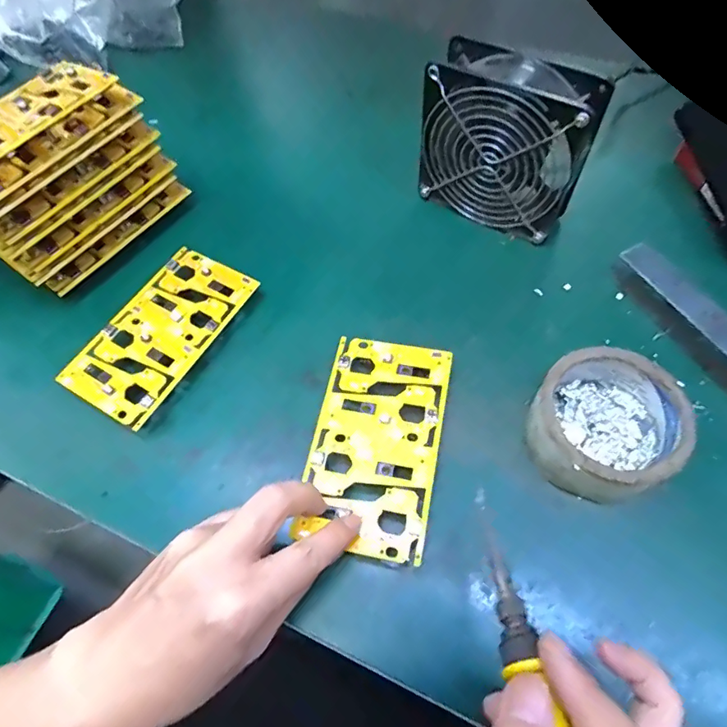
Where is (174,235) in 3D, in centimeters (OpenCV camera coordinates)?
(-16.4, -11.1, 42.4)

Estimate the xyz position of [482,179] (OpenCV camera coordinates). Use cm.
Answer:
(9.2, -14.2, 37.8)

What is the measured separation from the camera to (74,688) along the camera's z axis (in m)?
0.224

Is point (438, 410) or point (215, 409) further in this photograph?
point (215, 409)

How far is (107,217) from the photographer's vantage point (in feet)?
1.268

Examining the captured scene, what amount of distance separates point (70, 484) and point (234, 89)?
0.448 metres

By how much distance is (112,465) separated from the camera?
0.328 metres

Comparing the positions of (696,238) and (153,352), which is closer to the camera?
(153,352)

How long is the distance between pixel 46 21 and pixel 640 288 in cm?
69.8

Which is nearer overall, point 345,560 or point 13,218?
point 345,560

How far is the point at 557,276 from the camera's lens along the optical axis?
1.273ft

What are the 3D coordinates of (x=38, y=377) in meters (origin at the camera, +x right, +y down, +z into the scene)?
(-0.253, 0.011, 0.382)

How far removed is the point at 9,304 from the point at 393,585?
0.382m

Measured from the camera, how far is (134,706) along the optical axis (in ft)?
0.723

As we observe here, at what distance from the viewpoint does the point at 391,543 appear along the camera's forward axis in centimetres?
28.3

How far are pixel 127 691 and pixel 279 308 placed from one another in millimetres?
255

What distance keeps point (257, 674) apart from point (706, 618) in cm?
26.7

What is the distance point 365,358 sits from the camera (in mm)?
343

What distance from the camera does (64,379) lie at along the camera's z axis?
346 mm

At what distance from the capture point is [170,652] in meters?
0.215

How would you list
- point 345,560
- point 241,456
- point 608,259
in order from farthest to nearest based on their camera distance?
point 608,259
point 241,456
point 345,560

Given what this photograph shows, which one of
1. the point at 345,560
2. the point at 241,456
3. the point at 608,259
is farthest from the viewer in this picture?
the point at 608,259

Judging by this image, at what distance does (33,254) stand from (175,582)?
0.926ft
